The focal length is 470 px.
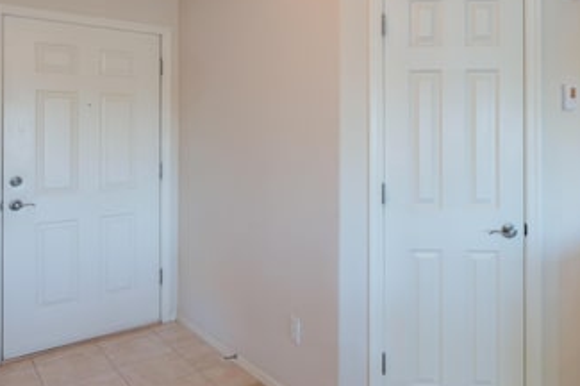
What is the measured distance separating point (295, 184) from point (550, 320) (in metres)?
1.33

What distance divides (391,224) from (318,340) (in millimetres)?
691

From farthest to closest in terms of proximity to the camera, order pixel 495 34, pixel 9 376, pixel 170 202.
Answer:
pixel 170 202 > pixel 9 376 > pixel 495 34

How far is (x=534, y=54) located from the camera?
186 cm

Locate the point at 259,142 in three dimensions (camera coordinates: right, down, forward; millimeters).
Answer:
(-158, -303, 2714)

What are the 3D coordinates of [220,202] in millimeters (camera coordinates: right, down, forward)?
(-429, 44, 3176)

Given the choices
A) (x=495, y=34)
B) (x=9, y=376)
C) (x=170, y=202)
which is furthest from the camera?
(x=170, y=202)

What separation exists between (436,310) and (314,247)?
2.07 ft

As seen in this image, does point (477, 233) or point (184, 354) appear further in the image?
point (184, 354)

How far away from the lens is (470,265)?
208 cm

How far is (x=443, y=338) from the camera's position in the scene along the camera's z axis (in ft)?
7.07

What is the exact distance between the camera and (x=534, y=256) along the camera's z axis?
6.52 feet

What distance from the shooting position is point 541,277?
2.00m

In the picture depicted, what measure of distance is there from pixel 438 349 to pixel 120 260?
2.34 metres

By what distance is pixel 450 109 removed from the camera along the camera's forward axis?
1986 mm

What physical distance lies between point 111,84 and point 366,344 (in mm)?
2444

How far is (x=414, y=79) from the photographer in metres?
2.01

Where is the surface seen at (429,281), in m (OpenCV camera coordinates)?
(0.64, 0.39, 2.13)

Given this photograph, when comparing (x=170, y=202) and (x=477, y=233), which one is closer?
(x=477, y=233)

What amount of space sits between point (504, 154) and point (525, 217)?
287mm

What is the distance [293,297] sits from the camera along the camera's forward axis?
2.55 meters

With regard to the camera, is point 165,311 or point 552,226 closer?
point 552,226

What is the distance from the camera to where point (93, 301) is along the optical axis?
3.53 meters
